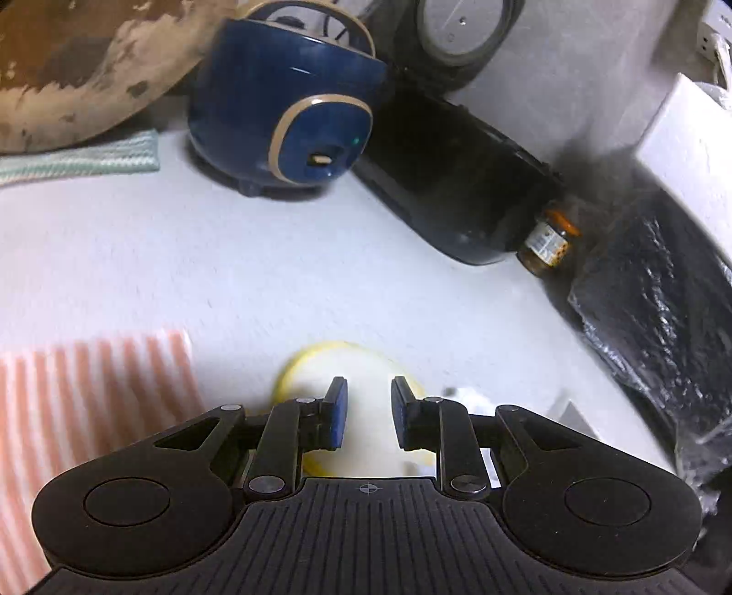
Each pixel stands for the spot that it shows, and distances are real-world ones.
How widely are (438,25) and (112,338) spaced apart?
595 mm

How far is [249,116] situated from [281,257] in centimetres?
13.9

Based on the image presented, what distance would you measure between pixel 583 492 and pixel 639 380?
20.54 inches

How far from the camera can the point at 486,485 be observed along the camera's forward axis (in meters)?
0.06

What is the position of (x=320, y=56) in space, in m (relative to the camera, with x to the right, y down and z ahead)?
(-0.041, -0.217, 0.245)

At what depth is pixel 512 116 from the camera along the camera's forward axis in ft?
1.93

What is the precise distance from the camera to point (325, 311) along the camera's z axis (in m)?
0.28

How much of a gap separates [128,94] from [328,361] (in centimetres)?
36.8

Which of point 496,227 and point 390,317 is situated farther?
point 496,227

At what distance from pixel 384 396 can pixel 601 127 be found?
0.64 meters

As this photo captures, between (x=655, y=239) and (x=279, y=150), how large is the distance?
0.50 metres

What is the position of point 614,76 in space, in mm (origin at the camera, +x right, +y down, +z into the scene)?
(470, -428, 413)

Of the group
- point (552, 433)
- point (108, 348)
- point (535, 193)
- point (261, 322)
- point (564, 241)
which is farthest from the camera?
point (564, 241)

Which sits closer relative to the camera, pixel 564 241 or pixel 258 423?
pixel 258 423

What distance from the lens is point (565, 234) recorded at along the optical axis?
514 mm

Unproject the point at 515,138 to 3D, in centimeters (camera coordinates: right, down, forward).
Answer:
(30.5, -33.2, 59.8)

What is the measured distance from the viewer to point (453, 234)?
0.43 metres

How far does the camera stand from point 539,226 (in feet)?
1.77

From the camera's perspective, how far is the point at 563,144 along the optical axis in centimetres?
53.6

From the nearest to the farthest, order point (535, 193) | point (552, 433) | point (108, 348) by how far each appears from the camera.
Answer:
point (552, 433) → point (108, 348) → point (535, 193)

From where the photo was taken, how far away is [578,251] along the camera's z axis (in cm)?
54.2

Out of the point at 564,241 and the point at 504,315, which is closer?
the point at 504,315

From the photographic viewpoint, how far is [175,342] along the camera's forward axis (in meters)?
0.20
